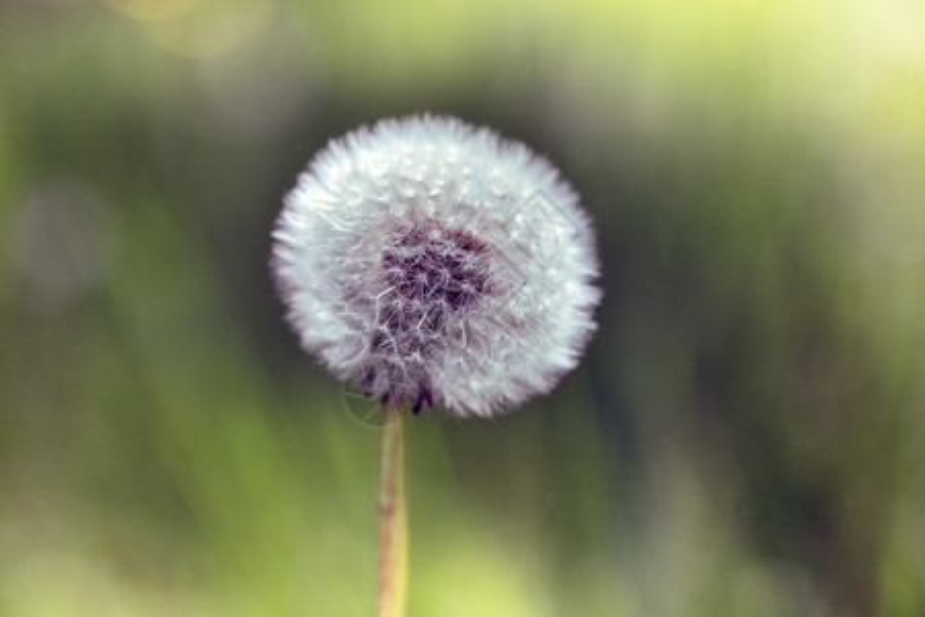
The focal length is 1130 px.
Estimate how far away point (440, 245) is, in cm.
15.2
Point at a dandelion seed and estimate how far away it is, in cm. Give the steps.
Position in the image: (438, 264)
Edges: (286, 198), (590, 330)
Size in pixels = sqrt((590 - 286)**2 + (330 - 198)**2) = 331 px
Real size ~ 4.5 cm
Distance from the camera = focal length * real size / size in pixels = 1130 * 4.5 / 331 = 15.4 cm
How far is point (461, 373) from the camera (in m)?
0.15
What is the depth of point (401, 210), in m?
0.15
